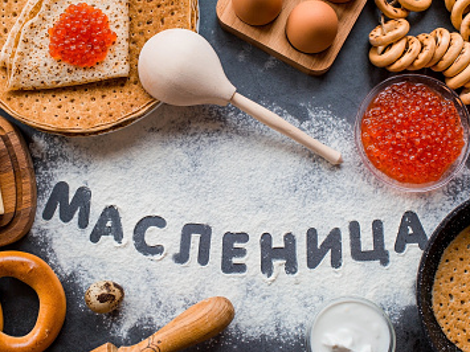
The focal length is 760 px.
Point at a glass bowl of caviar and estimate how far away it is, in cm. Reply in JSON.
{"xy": [413, 132], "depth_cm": 65.0}
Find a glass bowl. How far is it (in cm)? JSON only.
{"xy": [442, 94], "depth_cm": 67.1}
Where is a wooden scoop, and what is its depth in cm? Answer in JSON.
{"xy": [207, 82], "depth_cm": 63.7}
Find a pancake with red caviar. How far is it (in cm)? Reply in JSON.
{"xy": [72, 29], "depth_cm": 63.7}
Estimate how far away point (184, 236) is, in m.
0.678
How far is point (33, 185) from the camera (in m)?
0.677
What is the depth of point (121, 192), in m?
0.681
